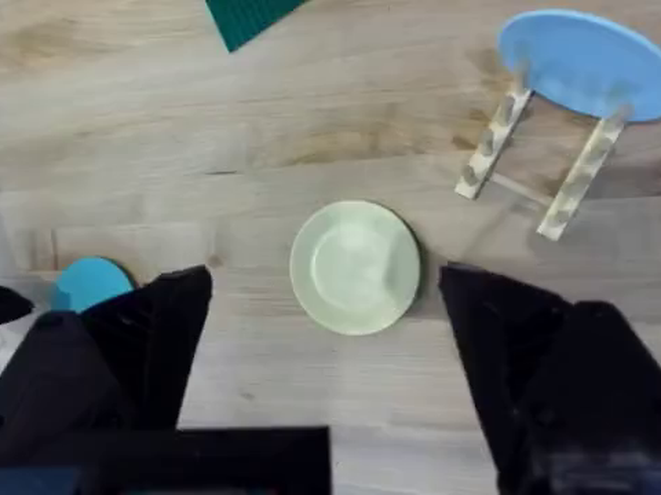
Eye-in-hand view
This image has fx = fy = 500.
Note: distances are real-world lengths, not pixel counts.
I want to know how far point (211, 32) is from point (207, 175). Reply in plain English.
A string stretched from point (211, 32) to point (207, 175) would measure 14cm.
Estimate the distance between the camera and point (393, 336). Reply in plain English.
Along the camera's viewing axis, point (393, 336) is 43cm out.
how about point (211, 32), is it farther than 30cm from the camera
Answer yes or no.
yes
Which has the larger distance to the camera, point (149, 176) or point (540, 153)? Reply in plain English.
Of the pair point (149, 176) and point (540, 153), the one farther out is point (149, 176).
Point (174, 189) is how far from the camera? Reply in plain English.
Measured from the camera, point (174, 189) is 50cm away.
